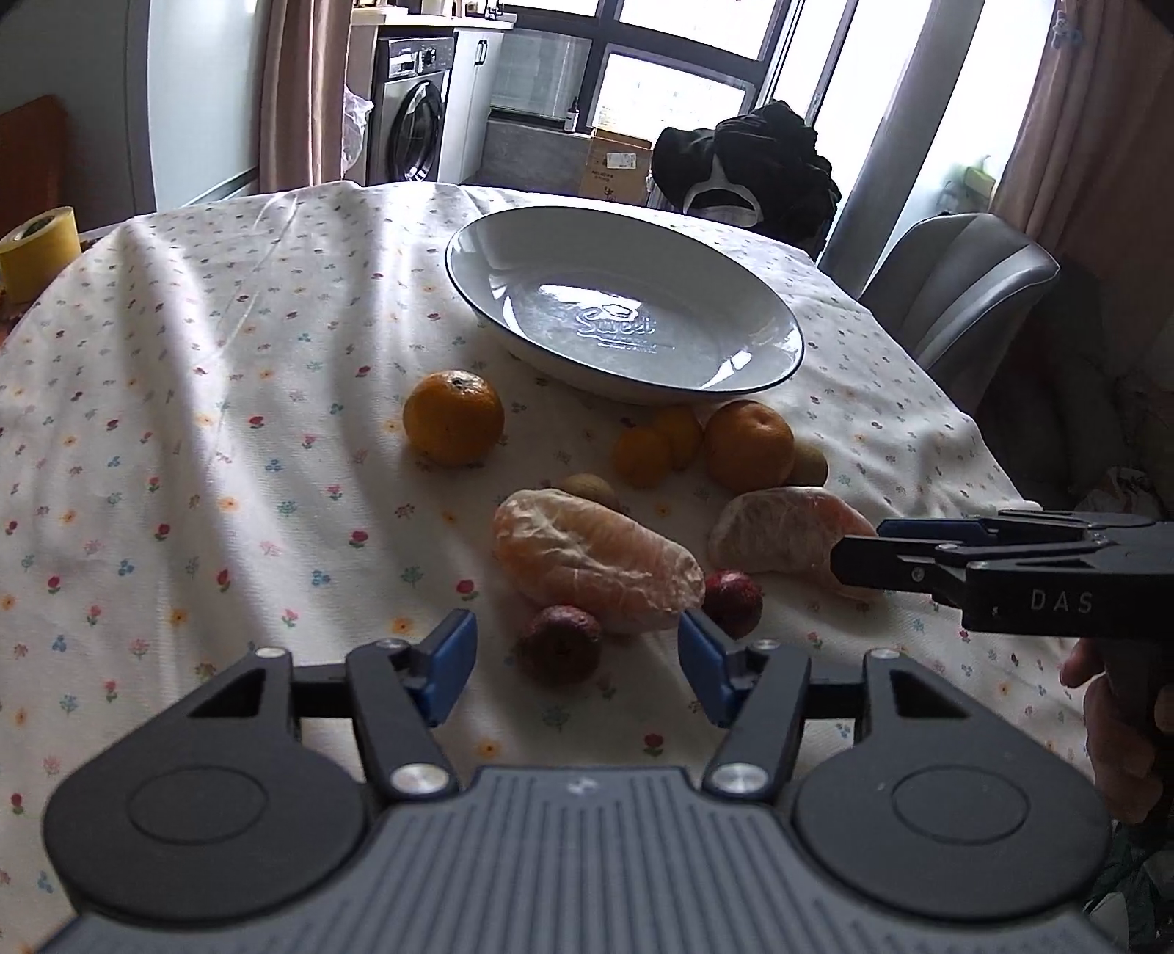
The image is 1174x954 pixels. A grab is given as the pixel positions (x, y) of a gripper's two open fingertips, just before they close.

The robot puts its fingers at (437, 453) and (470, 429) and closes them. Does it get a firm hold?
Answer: No

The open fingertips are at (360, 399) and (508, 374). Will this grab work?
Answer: No

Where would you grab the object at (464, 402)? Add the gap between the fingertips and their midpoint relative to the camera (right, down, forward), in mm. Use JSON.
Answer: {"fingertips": [[368, 458], [537, 437]], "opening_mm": 71, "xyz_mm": [-50, -17, 215]}

